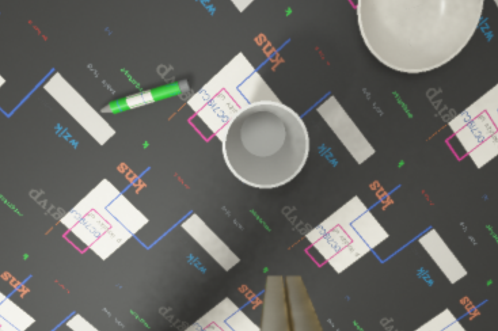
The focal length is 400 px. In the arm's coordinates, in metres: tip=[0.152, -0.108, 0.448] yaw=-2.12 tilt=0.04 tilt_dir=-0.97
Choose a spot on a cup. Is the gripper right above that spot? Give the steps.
Cup: at (265, 144)
Going straight down, the gripper lands at: (259, 140)
Error right in the image ≈ 0.008 m
Error up in the image ≈ -0.005 m
Image right, in the arm's axes = (cos(yaw), sin(yaw)) = (cos(-2.12), sin(-2.12)) = (-0.522, -0.853)
Image up, in the arm's axes = (-sin(yaw), cos(yaw)) = (0.853, -0.522)
Move = error right · image right + error up · image up = 0.008 · (-0.522, -0.853) + (-0.005) · (0.853, -0.522) = (-0.008, -0.004) m
Target = tip + move = (0.152, -0.108) + (-0.008, -0.004) = (0.144, -0.112) m
Length of the move = √((-0.008)² + (-0.004)²) = 0.009 m
Lined up (within 0.02 m)? 0.009 < 0.02, so yes
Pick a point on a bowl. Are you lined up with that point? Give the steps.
Bowl: at (419, 10)
Going straight down, the gripper lands at: (259, 140)
Error right in the image ≈ 0.182 m
Error up in the image ≈ 0.150 m
Image right, in the arm's axes = (cos(yaw), sin(yaw)) = (cos(-2.12), sin(-2.12)) = (-0.522, -0.853)
Image up, in the arm's axes = (-sin(yaw), cos(yaw)) = (0.853, -0.522)
Move = error right · image right + error up · image up = 0.182 · (-0.522, -0.853) + 0.150 · (0.853, -0.522) = (0.033, -0.234) m
Target = tip + move = (0.152, -0.108) + (0.033, -0.234) = (0.185, -0.342) m
Length of the move = √(0.033² + (-0.234)²) = 0.236 m
Lined up (within 0.02 m)? 0.236 ≥ 0.02, so no
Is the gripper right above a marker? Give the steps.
Marker: at (147, 96)
Going straight down, the gripper lands at: (259, 140)
Error right in the image ≈ -0.132 m
Error up in the image ≈ 0.051 m
Image right, in the arm's axes = (cos(yaw), sin(yaw)) = (cos(-2.12), sin(-2.12)) = (-0.522, -0.853)
Image up, in the arm's axes = (-sin(yaw), cos(yaw)) = (0.853, -0.522)
Move = error right · image right + error up · image up = -0.132 · (-0.522, -0.853) + 0.051 · (0.853, -0.522) = (0.112, 0.086) m
Target = tip + move = (0.152, -0.108) + (0.112, 0.086) = (0.264, -0.022) m
Length of the move = √(0.112² + 0.086²) = 0.141 m
Lined up (within 0.02 m)? 0.141 ≥ 0.02, so no
